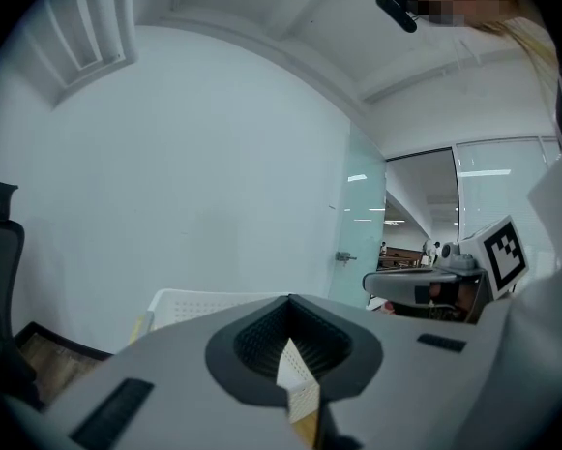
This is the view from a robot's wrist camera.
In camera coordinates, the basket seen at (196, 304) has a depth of 11in.
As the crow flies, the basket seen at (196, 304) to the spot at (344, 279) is 53in.
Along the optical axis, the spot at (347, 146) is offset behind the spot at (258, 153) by 16in.
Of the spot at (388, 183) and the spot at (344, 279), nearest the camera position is the spot at (344, 279).
